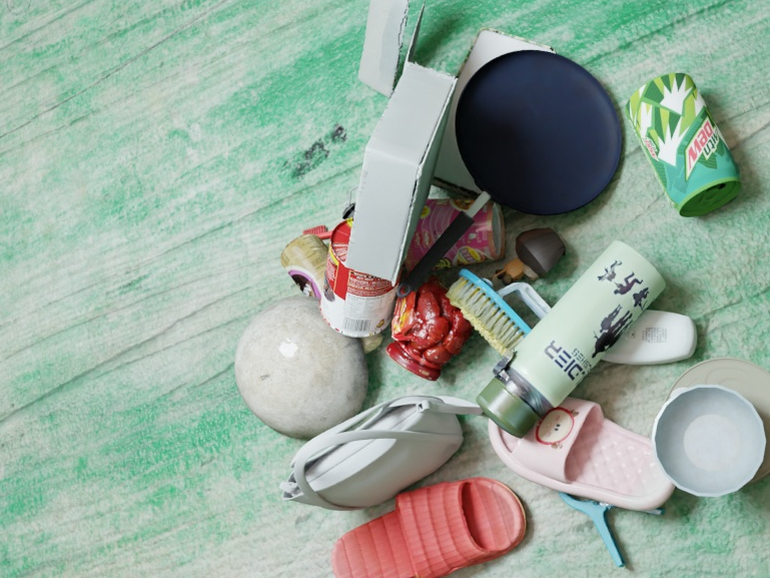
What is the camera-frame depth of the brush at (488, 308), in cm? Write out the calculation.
Opposite edges: (456, 279), (518, 345)
Actual size across the line of sight ≈ 10.1 cm
Size in the image = sqrt((518 - 456)^2 + (345 - 279)^2) = 91 px
Focal length ≈ 920 px
Distance from the camera = focal length * actual size / size in the image = 920 * 10.1 / 91 = 102.1 cm
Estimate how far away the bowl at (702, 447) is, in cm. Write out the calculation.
Opposite edges: (652, 440), (766, 440)
Actual size across the line of sight ≈ 11.0 cm
Size in the image = 766 - 652 = 114 px
Distance from the camera = focal length * actual size / size in the image = 920 * 11.0 / 114 = 88.8 cm
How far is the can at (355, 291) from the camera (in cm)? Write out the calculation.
Opposite edges: (351, 220), (335, 330)
Actual size across the line of sight ≈ 12.7 cm
Size in the image = sqrt((351 - 335)^2 + (330 - 220)^2) = 111 px
Distance from the camera = focal length * actual size / size in the image = 920 * 12.7 / 111 = 105.3 cm
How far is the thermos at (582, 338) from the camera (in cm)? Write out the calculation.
Opposite edges: (646, 260), (494, 422)
Actual size across the line of sight ≈ 23.6 cm
Size in the image = sqrt((646 - 494)^2 + (422 - 260)^2) = 222 px
Distance from the camera = focal length * actual size / size in the image = 920 * 23.6 / 222 = 97.8 cm
